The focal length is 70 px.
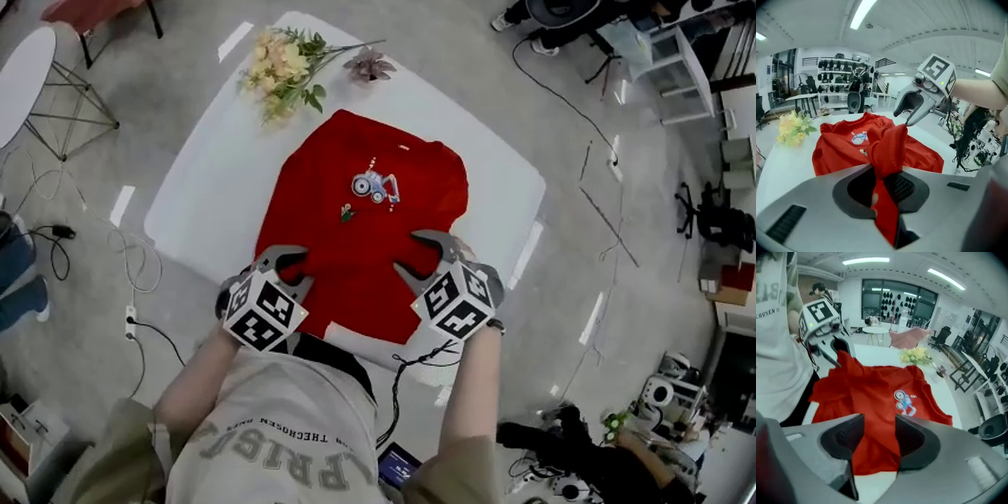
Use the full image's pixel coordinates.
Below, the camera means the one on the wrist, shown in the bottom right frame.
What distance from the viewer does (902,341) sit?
4.626 feet

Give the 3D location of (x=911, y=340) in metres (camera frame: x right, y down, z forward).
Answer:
(0.582, -0.726, 1.312)

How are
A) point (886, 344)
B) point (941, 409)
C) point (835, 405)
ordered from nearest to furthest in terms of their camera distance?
point (835, 405) → point (941, 409) → point (886, 344)

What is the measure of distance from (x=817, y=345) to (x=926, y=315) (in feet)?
15.643

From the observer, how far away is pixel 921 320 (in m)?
3.047

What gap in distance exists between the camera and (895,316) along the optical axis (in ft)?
10.251

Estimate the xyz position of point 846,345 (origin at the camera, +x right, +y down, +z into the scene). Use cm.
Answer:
(-10.0, -9.3, 19.1)

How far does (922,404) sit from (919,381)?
8.7 cm

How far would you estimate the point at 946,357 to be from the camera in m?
2.483

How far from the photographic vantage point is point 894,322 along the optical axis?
3.328m

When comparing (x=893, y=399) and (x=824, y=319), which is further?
(x=893, y=399)

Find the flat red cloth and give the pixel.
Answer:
(878, 390)

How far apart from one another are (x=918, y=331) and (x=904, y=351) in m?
1.110

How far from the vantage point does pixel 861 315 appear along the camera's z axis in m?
2.970

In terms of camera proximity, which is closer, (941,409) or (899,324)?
(941,409)

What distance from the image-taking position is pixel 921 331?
1114 mm

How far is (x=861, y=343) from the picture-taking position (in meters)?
2.206

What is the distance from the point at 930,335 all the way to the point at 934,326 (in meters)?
0.460
